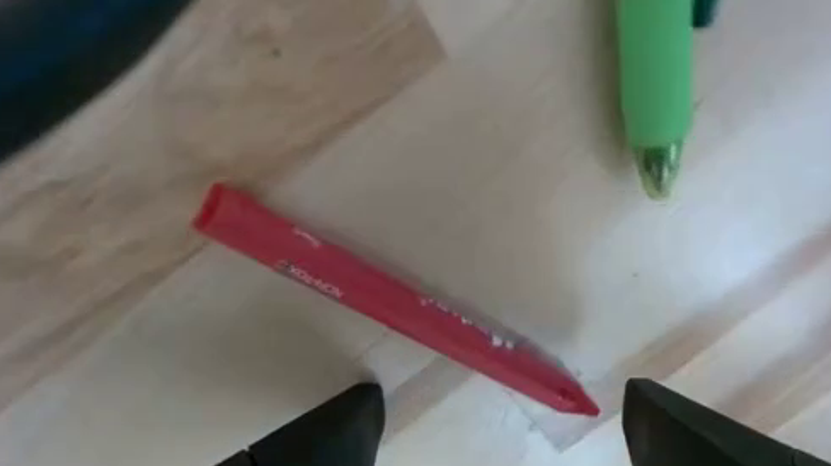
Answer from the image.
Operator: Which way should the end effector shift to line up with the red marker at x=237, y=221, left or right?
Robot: left
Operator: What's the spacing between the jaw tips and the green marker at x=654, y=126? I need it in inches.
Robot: 2.3in
